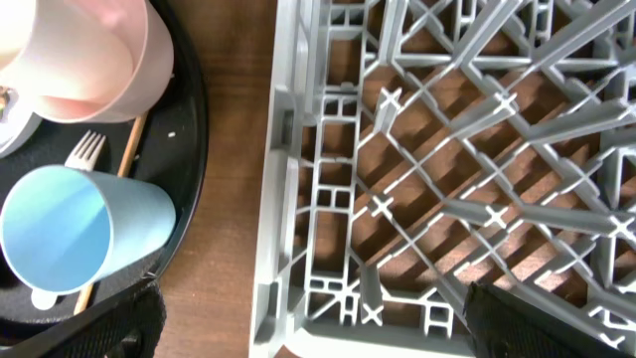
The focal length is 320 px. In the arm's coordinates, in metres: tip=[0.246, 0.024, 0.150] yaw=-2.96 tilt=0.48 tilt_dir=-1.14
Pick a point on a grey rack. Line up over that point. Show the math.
Grey rack: pixel (338, 199)
Going straight down, the gripper lands at: (342, 231)
Error right in the picture: about -0.003 m
Error up in the picture: about 0.025 m
Picture right, in the arm's axes = (cos(yaw), sin(yaw)) = (cos(-2.96), sin(-2.96)) = (-0.984, -0.181)
Picture up, in the arm's axes = (-sin(yaw), cos(yaw)) = (0.181, -0.984)
Move = error right * picture right + error up * picture up = -0.003 * (-0.984, -0.181) + 0.025 * (0.181, -0.984) = (0.007, -0.024) m
New position = tip + move = (0.246, 0.024) + (0.007, -0.024) = (0.253, 0.000) m
Distance to move = sqrt(0.007^2 + (-0.024)^2) = 0.025 m
Lined up already (within 0.02 m)? 0.025 >= 0.02, so no
